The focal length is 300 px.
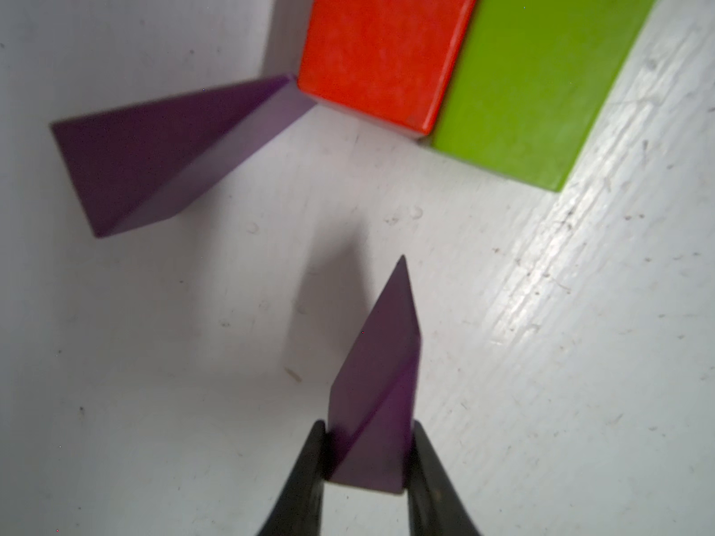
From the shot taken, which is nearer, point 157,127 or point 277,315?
point 157,127

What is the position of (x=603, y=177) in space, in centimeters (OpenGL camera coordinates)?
(7.2, 2.5, -8.5)

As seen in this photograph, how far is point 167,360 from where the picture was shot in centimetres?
12.7

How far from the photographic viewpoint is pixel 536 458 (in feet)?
0.401

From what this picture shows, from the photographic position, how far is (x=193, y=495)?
0.154m

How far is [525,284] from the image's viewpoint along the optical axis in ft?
0.324

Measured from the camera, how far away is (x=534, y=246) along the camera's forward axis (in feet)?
0.309

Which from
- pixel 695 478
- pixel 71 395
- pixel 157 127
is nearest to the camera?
pixel 157 127

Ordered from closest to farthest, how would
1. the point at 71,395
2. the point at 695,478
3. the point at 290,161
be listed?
the point at 290,161, the point at 695,478, the point at 71,395

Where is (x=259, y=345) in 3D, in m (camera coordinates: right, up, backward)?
(-0.038, -0.028, -0.119)

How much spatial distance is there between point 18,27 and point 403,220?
127mm

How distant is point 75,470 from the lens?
0.517 feet

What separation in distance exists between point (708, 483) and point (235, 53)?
0.224 meters

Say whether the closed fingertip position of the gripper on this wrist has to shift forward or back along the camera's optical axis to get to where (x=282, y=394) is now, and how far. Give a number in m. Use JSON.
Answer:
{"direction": "forward", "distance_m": 0.030}

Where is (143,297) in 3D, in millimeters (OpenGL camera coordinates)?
(-82, -10, -118)

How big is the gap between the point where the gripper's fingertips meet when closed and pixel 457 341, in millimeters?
43

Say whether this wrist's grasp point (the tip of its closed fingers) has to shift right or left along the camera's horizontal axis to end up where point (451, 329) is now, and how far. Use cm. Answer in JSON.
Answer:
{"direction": "right", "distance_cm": 3.1}

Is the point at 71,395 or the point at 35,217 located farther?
the point at 71,395

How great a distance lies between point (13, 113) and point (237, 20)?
0.269 ft

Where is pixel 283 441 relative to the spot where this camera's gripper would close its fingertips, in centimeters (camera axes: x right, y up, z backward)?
(-3.5, -2.3, -3.9)

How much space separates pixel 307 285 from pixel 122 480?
14.6 cm

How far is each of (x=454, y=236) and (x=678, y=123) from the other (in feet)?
0.213

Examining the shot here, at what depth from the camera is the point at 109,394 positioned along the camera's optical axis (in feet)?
0.452

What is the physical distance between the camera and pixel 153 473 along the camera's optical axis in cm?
15.2

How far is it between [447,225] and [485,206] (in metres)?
0.012

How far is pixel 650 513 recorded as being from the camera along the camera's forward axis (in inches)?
4.93
